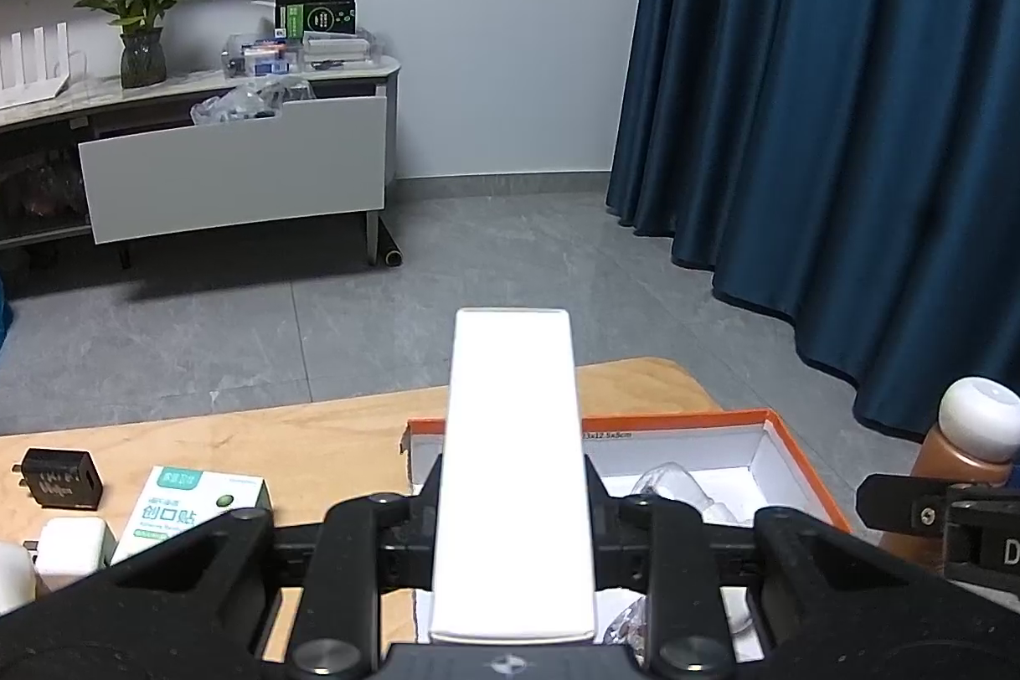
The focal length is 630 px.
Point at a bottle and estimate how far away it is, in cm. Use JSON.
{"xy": [972, 451], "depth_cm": 15.5}
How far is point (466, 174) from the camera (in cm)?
178.2
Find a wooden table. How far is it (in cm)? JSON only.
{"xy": [315, 435], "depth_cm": 39.1}
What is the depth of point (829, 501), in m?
0.320
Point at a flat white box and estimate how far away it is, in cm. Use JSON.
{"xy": [513, 451], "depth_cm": 10.8}
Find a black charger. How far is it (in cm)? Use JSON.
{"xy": [55, 478], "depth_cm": 28.9}
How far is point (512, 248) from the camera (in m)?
1.564
